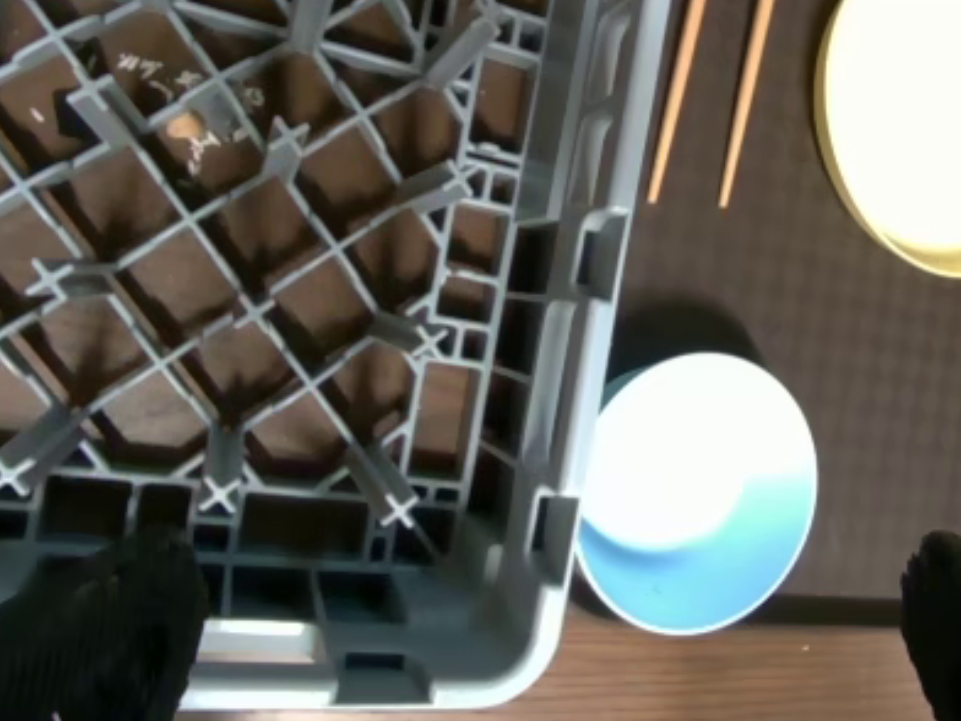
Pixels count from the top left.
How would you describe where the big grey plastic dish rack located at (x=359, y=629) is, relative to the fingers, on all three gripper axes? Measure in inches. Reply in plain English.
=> The move is 2.6 in to the left, 6.0 in down and 4.8 in forward.
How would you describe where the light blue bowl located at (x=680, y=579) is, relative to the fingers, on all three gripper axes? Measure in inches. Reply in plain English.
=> The move is 2.3 in to the right, 8.2 in down and 7.8 in forward.
